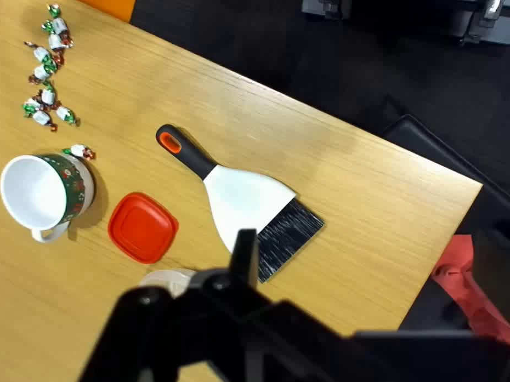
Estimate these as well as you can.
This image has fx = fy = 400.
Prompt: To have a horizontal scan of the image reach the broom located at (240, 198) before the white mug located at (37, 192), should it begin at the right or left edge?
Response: Right.

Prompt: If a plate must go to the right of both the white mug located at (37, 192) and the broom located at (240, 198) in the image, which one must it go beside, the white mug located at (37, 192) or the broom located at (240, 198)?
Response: The broom.

